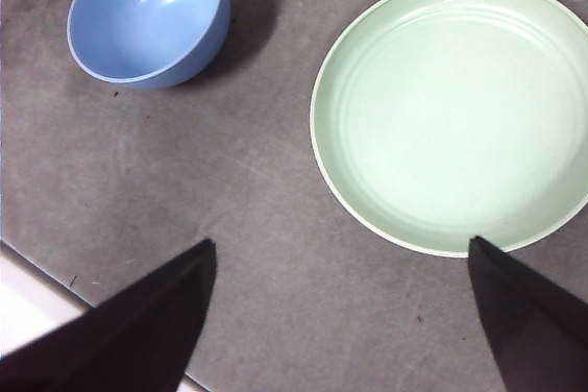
The blue bowl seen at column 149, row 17: offset from the fingertips, in the hand frame in centimetres? Leave out the unit. Count right and down and forward as positive.
(-17.2, -2.2, 32.8)
How far in front of the tool tip does the green plate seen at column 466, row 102 sit along the gripper's axis, ignoring sideways offset in centimetres? Leave out the unit.
21.9
Which side of the fingers is the green plate on, and how far over in centimetres? Leave out the unit. Count right as positive.
8.9
